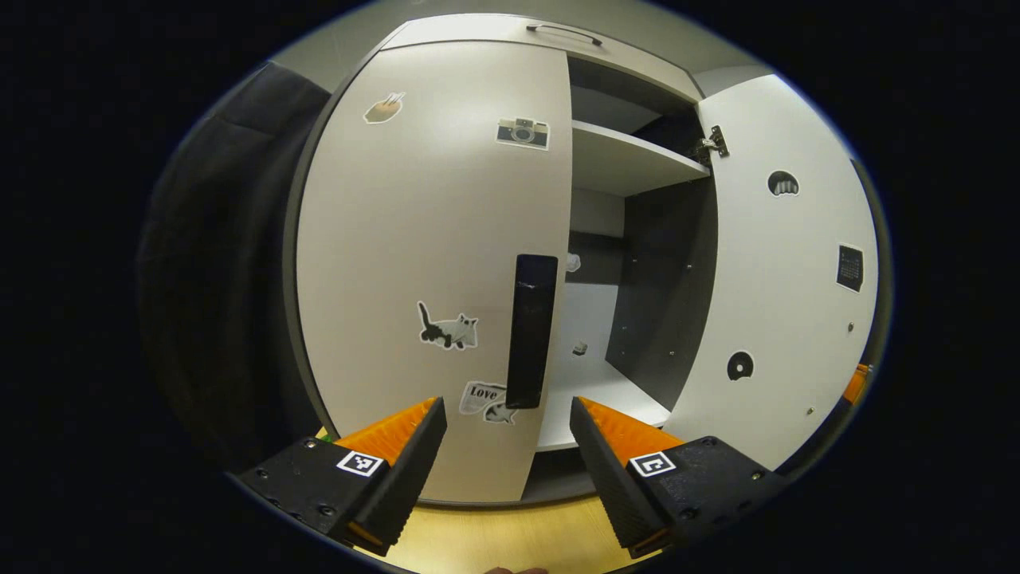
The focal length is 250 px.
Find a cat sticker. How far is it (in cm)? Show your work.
Position in the image: (451, 333)
Edge pixels: (422, 322), (477, 338)
Size in pixels = √((477 − 422)² + (338 − 322)²) = 57 px
Real size ≈ 4.8 cm
Depth = focal length × real size ÷ size in pixels = 250 × 4.8 ÷ 57 = 21.1 cm
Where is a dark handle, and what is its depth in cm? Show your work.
Position in the image: (536, 265)
Edge pixels: (511, 330), (550, 334)
Size in pixels = √((550 − 511)² + (334 − 330)²) = 39 px
Real size ≈ 2.8 cm
Depth = focal length × real size ÷ size in pixels = 250 × 2.8 ÷ 39 = 17.9 cm
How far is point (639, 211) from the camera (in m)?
0.432
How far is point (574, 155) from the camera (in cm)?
29.3
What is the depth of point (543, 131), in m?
0.182
